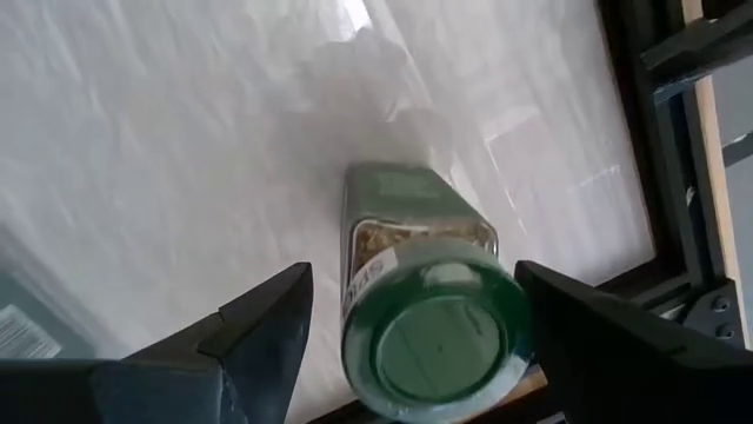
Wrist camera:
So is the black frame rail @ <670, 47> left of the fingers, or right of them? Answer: Right.
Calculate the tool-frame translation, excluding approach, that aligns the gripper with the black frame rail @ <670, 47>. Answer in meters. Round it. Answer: 0.11 m to the right, 0.06 m up.
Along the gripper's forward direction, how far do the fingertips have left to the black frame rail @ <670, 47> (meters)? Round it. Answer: 0.07 m.
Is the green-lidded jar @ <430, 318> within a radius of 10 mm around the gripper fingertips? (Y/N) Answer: N.
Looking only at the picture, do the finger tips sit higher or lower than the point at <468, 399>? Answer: Higher.
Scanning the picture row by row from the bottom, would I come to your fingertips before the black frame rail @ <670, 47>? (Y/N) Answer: Y.
